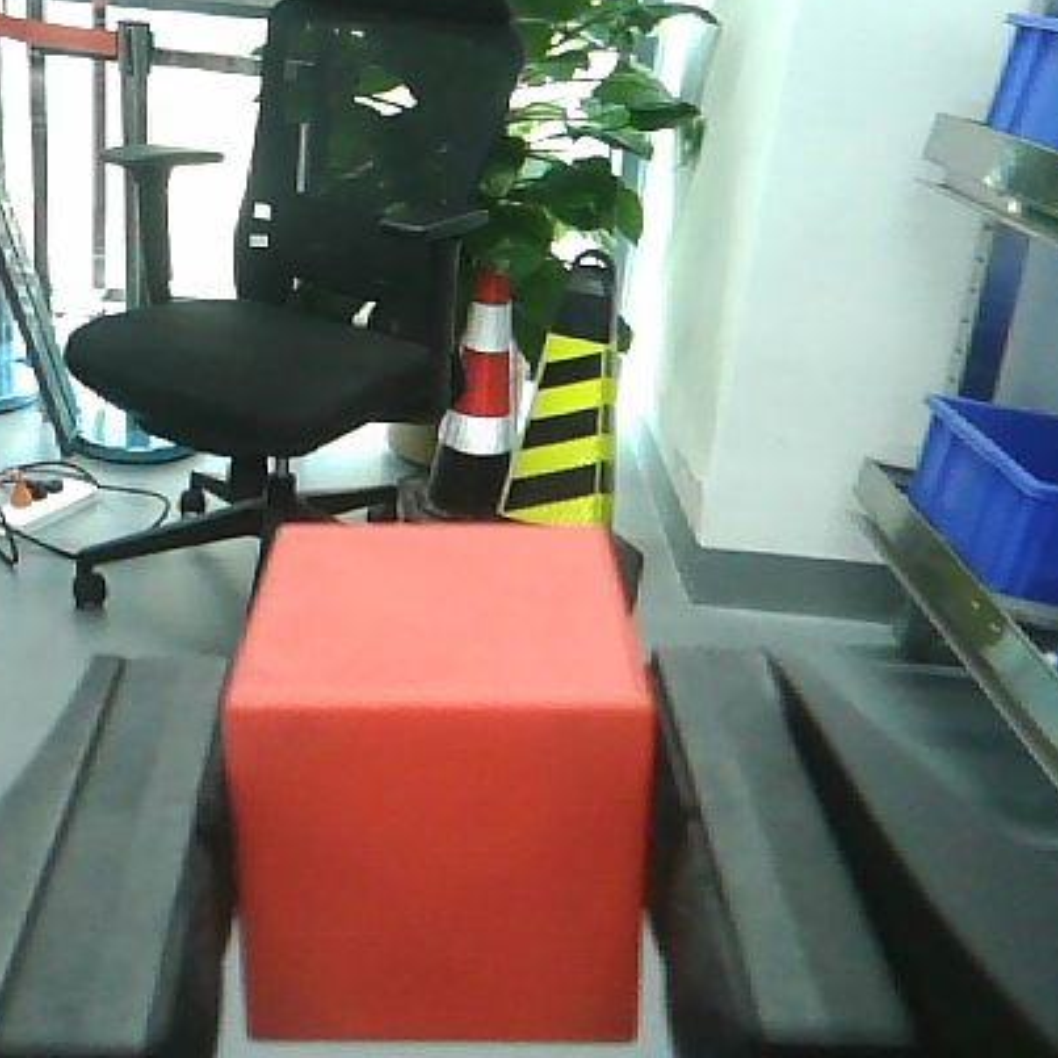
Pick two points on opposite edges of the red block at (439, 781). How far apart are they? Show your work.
Actual span ≈ 3.0 cm
Edge pixels: (227, 781), (652, 781)
Span in pixels = 652 - 227 = 425 px
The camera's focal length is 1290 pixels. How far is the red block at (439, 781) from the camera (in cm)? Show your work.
Distance = focal length · actual span / span in pixels = 1290 · 3.0 / 425 = 9.1 cm
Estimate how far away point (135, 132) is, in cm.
256.0
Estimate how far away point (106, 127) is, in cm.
309.4
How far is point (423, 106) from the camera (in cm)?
214.9
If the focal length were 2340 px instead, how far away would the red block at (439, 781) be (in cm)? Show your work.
Distance = focal length · actual span / span in pixels = 2340 · 3.0 / 425 = 16.5 cm
